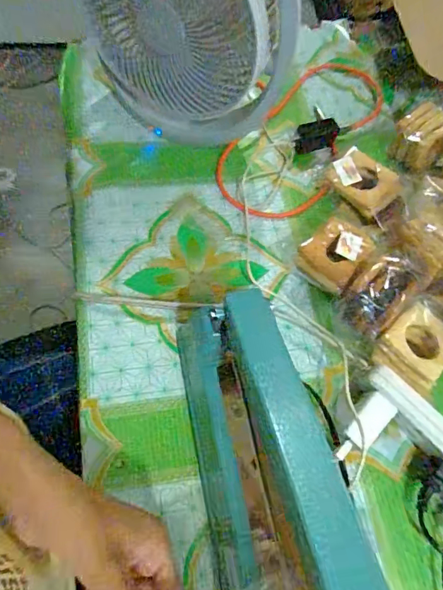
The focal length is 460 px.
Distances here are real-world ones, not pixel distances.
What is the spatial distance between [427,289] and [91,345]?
322mm

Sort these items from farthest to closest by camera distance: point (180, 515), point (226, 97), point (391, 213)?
point (391, 213)
point (226, 97)
point (180, 515)

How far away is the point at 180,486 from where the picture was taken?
411 mm

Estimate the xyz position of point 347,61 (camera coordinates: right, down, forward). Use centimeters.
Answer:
(17.8, -33.4, 62.3)

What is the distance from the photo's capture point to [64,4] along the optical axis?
0.438m

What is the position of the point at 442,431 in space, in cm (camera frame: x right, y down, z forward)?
(18.3, 10.9, 41.5)

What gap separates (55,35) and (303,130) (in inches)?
12.50

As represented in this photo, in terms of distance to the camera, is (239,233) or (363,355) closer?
(363,355)

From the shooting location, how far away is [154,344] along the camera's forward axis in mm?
450

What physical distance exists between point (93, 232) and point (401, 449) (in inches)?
14.04

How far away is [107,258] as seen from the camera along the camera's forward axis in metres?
0.471

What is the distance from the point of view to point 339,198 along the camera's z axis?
521 millimetres

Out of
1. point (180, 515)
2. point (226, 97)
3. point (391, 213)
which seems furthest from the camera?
point (391, 213)

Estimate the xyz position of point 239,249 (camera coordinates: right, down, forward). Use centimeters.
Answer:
(1.8, -5.2, 50.2)

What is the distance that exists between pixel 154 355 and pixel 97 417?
0.073 m

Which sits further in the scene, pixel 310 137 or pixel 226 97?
pixel 310 137

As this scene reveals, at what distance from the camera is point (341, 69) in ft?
2.033

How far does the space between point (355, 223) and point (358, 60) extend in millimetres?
281

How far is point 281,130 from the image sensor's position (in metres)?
0.567

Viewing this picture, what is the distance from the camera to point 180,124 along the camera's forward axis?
517 mm

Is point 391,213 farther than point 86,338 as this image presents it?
Yes

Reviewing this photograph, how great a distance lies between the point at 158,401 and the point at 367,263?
0.239 meters

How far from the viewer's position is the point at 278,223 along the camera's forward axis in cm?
52.3
